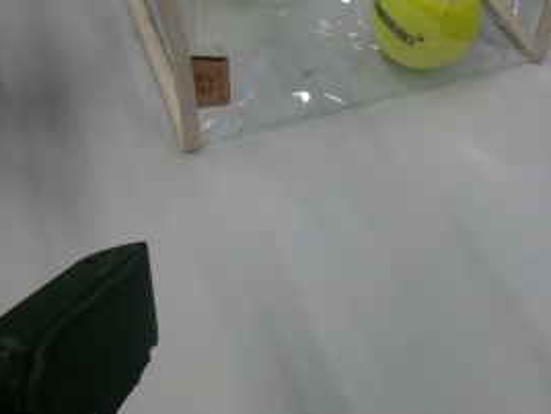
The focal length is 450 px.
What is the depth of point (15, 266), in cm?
21.1
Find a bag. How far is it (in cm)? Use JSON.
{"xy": [175, 77], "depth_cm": 20.7}
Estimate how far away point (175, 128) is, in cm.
25.4
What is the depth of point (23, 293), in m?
0.205
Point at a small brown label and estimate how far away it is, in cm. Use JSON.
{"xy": [210, 81], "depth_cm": 21.7}
